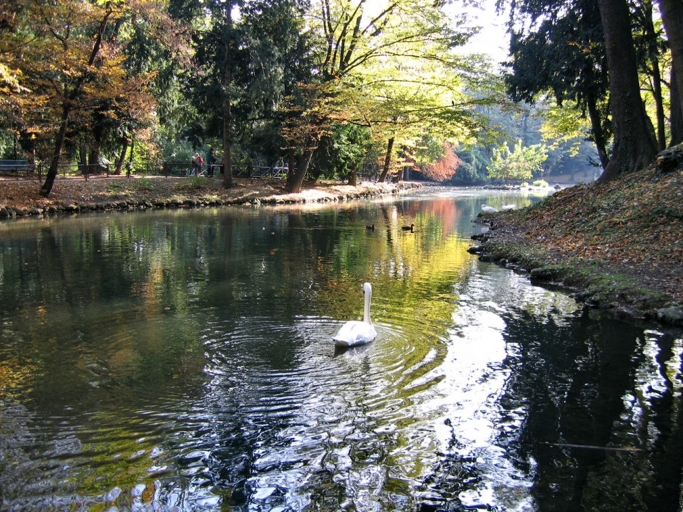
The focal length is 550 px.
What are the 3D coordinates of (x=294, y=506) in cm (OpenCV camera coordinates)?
(-33, 178, 392)

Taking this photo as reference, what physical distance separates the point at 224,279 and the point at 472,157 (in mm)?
69820

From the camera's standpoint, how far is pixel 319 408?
5.39 meters

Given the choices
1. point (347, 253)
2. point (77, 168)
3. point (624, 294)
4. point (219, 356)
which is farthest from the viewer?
point (77, 168)

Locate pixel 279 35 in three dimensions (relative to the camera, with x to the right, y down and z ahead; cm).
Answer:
(-322, -1154, 2889)

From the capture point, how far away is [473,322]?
852cm

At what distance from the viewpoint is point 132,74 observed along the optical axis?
1118 inches

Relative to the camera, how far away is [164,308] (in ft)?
29.3

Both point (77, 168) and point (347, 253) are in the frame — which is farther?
point (77, 168)

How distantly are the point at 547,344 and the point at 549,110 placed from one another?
2591cm

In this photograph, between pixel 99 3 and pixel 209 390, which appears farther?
pixel 99 3

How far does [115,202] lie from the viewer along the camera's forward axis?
84.6 ft

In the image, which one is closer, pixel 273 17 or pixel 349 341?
pixel 349 341

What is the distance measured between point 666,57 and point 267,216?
17.8 meters

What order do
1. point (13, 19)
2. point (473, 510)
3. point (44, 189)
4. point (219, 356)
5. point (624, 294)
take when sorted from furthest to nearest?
point (44, 189)
point (13, 19)
point (624, 294)
point (219, 356)
point (473, 510)

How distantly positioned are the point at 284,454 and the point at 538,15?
20104 mm

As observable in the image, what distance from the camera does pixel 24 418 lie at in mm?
5102

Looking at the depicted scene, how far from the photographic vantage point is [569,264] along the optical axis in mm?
11539

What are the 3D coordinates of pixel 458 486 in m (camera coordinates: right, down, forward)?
(0.88, 1.74, 4.16)

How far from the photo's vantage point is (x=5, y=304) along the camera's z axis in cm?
905

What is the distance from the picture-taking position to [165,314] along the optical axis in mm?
8594

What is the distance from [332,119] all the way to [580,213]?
18.4 metres

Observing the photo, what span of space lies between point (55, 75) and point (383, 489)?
84.6 feet
